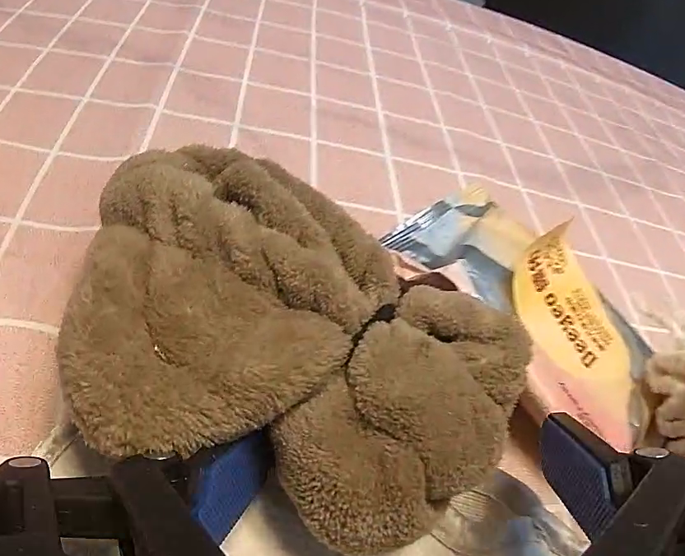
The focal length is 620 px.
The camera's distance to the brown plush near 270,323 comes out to 13.9 cm.
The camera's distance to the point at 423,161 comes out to 31.3 cm.
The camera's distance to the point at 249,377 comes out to 12.9 cm.
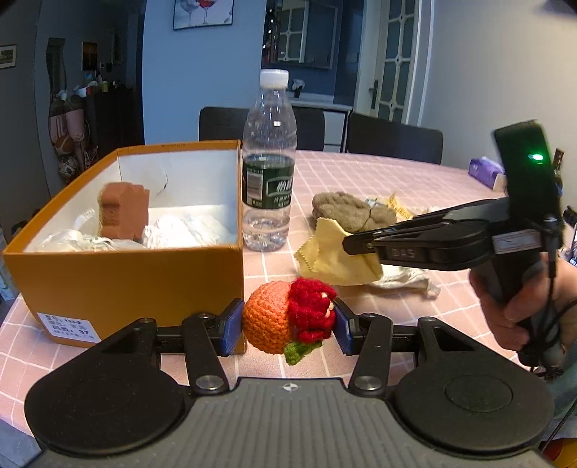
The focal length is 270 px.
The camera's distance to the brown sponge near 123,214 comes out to 25.8 cm.
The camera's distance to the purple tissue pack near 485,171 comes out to 78.8 cm.
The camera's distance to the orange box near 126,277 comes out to 15.3 cm.
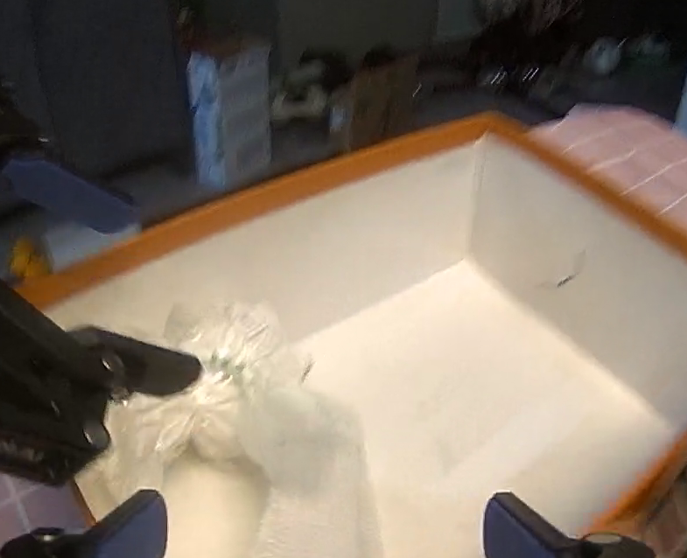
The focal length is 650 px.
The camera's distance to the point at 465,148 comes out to 38.7 cm.
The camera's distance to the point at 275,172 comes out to 190.6 cm.
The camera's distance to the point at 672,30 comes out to 300.0 cm.
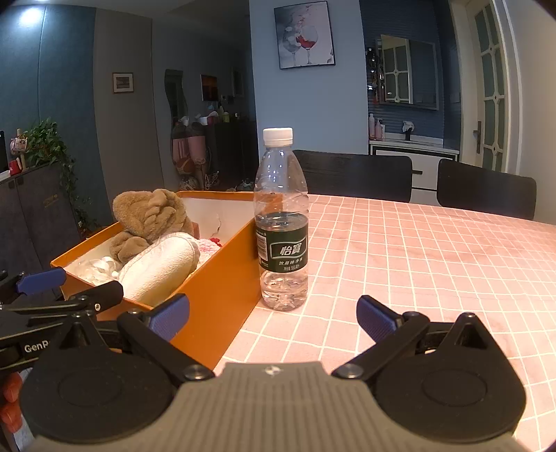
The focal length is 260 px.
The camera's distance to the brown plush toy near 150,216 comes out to 29.9 cm.
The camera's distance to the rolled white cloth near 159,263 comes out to 24.9 cm.
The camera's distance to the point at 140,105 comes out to 206.6 cm.
